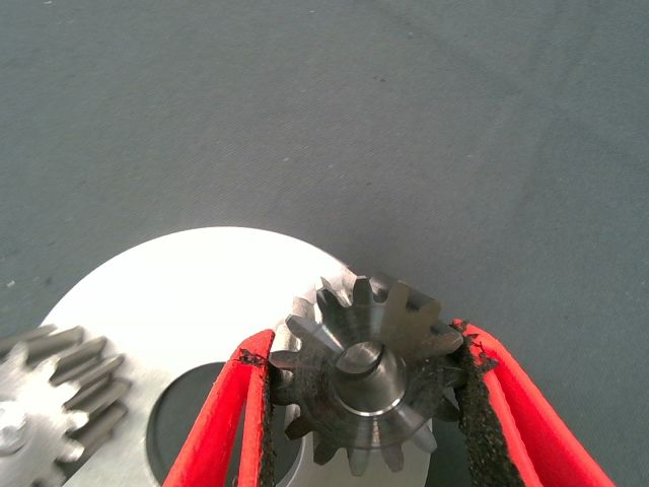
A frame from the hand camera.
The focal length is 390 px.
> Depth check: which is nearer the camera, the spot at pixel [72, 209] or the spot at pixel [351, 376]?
The spot at pixel [351, 376]
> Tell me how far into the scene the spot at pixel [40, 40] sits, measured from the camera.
~13.1 cm
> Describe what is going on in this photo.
A gripper with red fingers and worn black pads is around a metal gear. Below it is a shiny silver plate with a hole in it, and another gear sits on the plate at the left. The plate rests on a plain dark gray surface.
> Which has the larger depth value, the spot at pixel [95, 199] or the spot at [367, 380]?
The spot at pixel [95, 199]
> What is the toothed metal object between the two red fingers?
It is a metal gear with a short shaft sticking out of its center.
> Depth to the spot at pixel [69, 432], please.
~9.8 cm
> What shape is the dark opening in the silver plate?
Round, like a circle.
